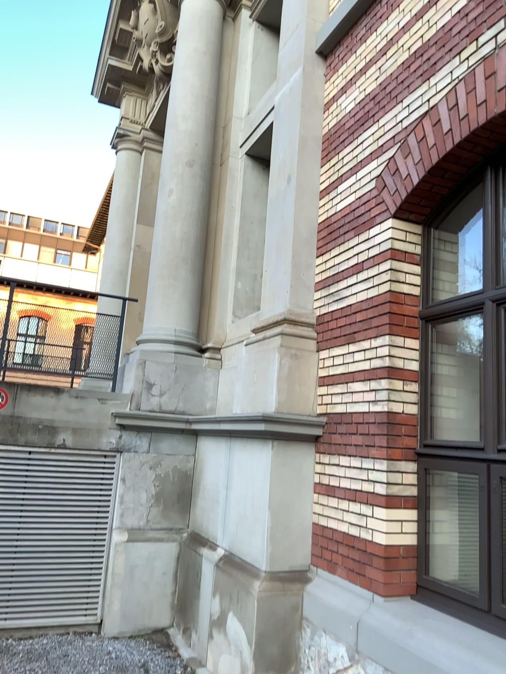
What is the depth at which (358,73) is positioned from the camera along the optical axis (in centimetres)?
430

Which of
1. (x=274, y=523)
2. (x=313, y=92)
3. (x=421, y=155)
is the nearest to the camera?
(x=421, y=155)

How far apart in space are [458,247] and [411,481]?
1.69 metres

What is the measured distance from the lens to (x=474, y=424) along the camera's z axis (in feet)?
12.3

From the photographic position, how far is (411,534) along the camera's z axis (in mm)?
3225

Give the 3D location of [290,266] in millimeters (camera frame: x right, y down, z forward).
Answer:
(305, -514, 4500)

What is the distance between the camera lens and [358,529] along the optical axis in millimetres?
3521

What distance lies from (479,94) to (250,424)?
2.64 meters

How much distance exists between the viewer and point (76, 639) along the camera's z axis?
4770 millimetres

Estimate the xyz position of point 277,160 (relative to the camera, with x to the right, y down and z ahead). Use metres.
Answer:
(0.22, -1.51, 5.00)

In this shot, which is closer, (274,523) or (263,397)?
(274,523)

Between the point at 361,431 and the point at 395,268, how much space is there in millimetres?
1093

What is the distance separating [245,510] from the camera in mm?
4254

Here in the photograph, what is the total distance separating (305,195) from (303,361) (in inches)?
53.8

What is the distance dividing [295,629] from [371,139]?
345cm

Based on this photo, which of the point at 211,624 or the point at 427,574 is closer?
the point at 427,574

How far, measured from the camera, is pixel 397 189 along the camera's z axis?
3.63 meters

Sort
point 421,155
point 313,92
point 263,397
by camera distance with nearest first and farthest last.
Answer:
point 421,155, point 263,397, point 313,92

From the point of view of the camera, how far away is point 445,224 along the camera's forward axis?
385cm

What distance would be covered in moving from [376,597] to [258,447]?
1.32 meters

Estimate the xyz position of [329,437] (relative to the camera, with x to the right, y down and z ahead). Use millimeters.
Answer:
(545, 756, 3936)

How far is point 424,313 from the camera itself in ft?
11.8
